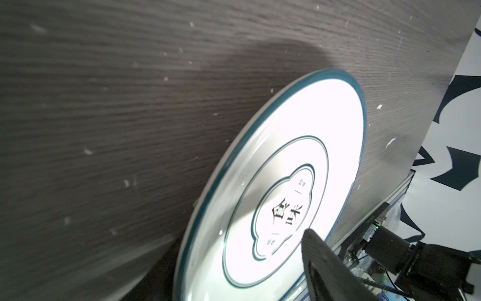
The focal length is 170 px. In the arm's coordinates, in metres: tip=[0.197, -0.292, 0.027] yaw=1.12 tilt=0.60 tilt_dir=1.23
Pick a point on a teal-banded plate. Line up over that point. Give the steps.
Teal-banded plate: at (278, 188)
Spot straight below the gripper: (236, 229)
Offset right in the picture: about 0.035 m
Offset up in the picture: about 0.013 m
Picture right, in the arm's axes = (cos(yaw), sin(yaw)) = (cos(1.12), sin(1.12)) = (0.436, 0.900)
Picture up, in the arm's axes = (-sin(yaw), cos(yaw)) = (-0.900, 0.436)
Move = offset right * picture right + offset up * picture up = 0.035 * (0.436, 0.900) + 0.013 * (-0.900, 0.436) = (0.004, 0.037) m
New position = tip + move = (0.197, -0.292) + (0.004, 0.037) = (0.201, -0.255) m
Length of the move = sqrt(0.004^2 + 0.037^2) = 0.037 m
Lined up before moving (within 0.02 m)? 0.037 >= 0.02, so no
